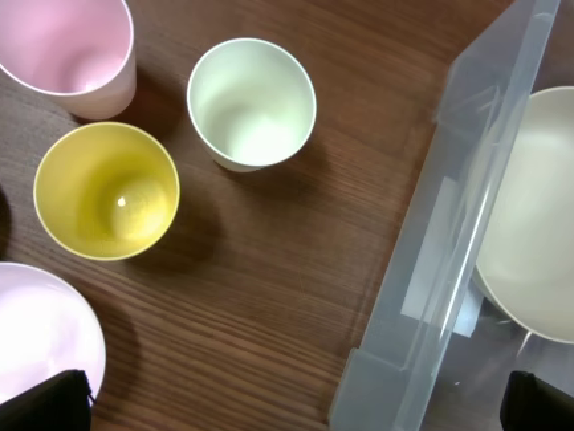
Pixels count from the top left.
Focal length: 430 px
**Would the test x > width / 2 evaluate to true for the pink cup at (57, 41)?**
no

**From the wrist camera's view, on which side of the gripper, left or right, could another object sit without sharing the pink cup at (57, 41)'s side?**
right

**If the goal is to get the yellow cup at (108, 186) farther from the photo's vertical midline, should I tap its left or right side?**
right

